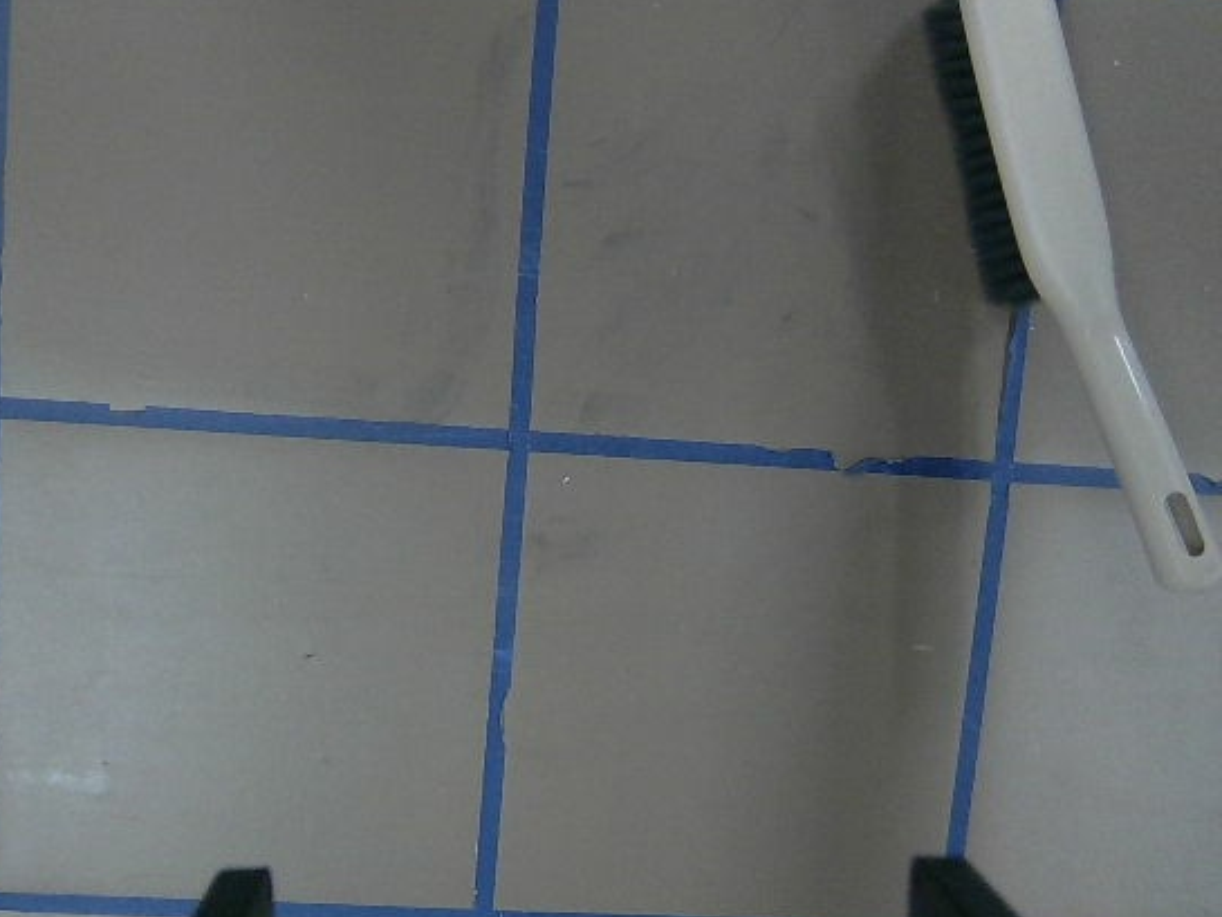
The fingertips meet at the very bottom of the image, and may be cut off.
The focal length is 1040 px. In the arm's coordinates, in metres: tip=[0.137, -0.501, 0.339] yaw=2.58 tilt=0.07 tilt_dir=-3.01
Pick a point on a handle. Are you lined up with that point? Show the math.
Handle: pixel (1180, 543)
Spot straight below the gripper: (500, 595)
Gap right in the picture: about 0.278 m
Gap up in the picture: about 0.028 m
Picture right, in the arm's axes = (cos(yaw), sin(yaw)) = (cos(2.58), sin(2.58)) = (-0.846, 0.533)
Picture up, in the arm's axes = (-sin(yaw), cos(yaw)) = (-0.533, -0.846)
Move = gap right * picture right + gap up * picture up = 0.278 * (-0.846, 0.533) + 0.028 * (-0.533, -0.846) = (-0.250, 0.124) m
New position = tip + move = (0.137, -0.501) + (-0.250, 0.124) = (-0.113, -0.377) m
Length of the move = sqrt((-0.250)^2 + 0.124^2) = 0.279 m
Lined up (within 0.02 m)? 0.279 >= 0.02, so no
